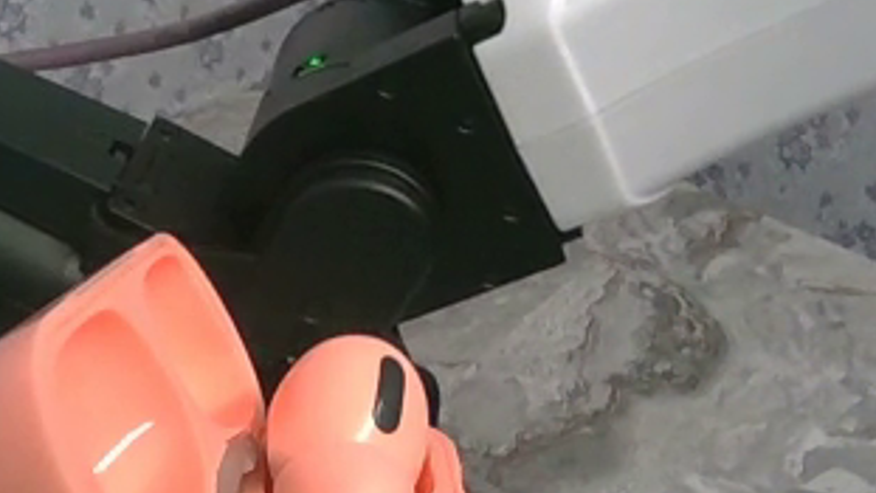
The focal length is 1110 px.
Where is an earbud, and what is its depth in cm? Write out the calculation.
Position in the image: (347, 426)
Opposite edges: (266, 428), (426, 428)
Size in the image = 426 - 266 = 160 px
Physical size ≈ 1.3 cm
Depth = focal length × physical size / size in the image = 1110 × 1.3 / 160 = 9.0 cm
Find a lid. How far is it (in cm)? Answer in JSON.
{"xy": [77, 446], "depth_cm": 6.5}
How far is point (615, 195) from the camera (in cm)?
23.2
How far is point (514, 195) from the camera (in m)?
0.232
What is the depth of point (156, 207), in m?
0.259
